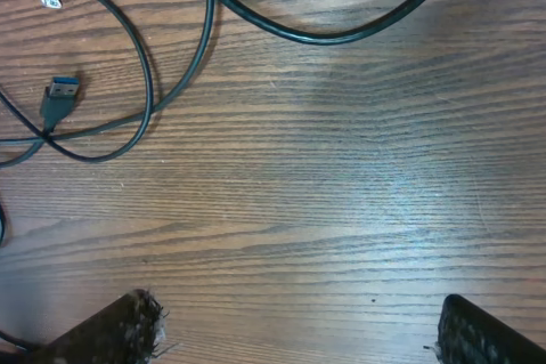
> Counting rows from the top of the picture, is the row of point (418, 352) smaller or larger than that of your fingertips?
Larger
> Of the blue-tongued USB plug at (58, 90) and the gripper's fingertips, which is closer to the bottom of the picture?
The gripper's fingertips
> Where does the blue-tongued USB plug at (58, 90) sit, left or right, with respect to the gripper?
Left
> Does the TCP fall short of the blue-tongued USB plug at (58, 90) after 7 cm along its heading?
Yes
